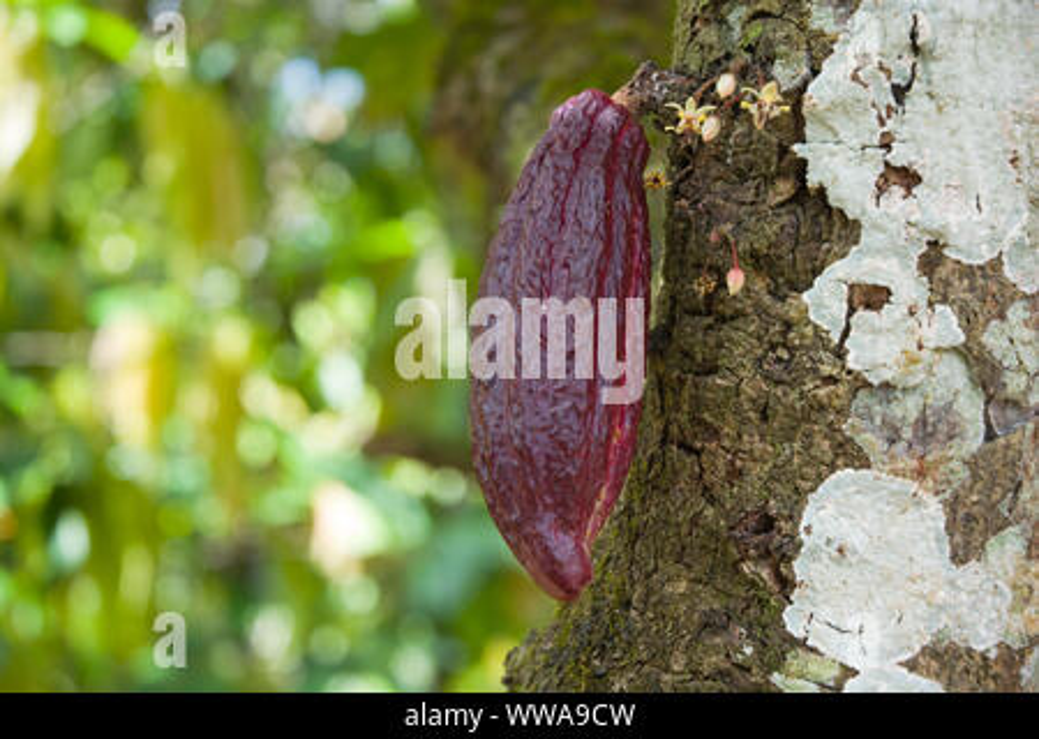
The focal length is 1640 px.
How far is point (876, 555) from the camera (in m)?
0.555
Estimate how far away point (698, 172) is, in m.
0.595
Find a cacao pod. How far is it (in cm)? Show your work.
Location: (566, 419)
Edges: (543, 585), (589, 91)
Apparent size = √((589 − 543)² + (585 − 91)²) = 496 px
Physical size ≈ 17.3 cm
Depth = focal length × physical size ÷ apparent size = 1640 × 17.3 ÷ 496 = 57.2 cm
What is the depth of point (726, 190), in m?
0.586
